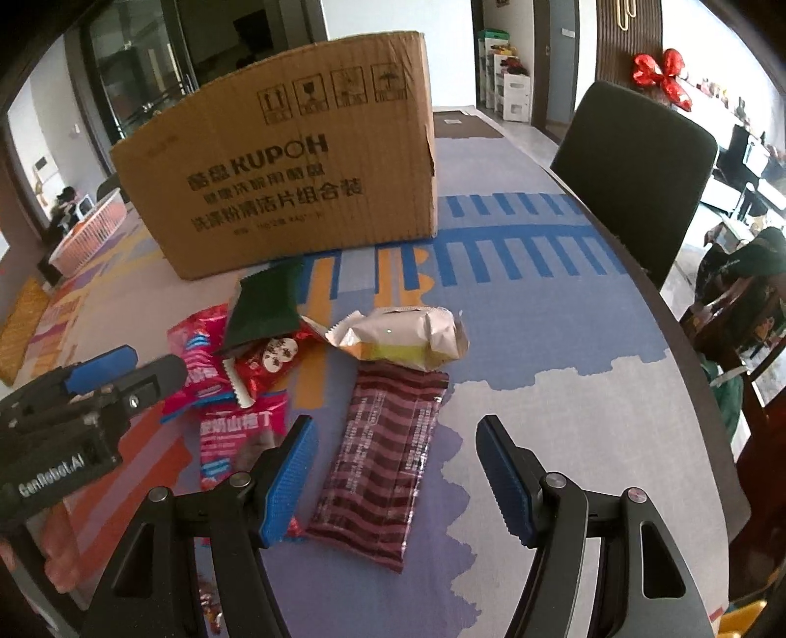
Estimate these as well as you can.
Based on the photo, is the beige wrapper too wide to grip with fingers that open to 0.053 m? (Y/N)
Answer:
N
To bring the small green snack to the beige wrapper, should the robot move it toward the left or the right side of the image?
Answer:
Right
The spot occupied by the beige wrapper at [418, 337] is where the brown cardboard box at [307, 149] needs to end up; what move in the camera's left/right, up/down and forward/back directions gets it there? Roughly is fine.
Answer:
0.06 m to the right, then 0.11 m down, then 0.01 m back
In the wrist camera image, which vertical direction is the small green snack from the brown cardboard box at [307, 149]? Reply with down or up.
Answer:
Down
